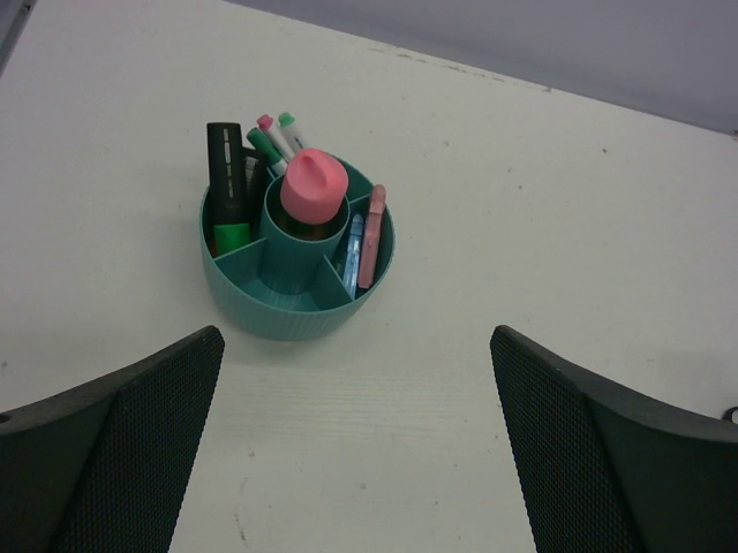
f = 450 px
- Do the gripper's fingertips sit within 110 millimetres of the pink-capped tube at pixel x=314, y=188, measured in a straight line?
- no
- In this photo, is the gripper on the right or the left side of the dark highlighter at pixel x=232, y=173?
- right
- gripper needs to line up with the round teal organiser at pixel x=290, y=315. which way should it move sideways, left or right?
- left
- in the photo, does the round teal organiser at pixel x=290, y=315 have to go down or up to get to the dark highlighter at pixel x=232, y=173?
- up
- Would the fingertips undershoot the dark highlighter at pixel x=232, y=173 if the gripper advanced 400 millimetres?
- no
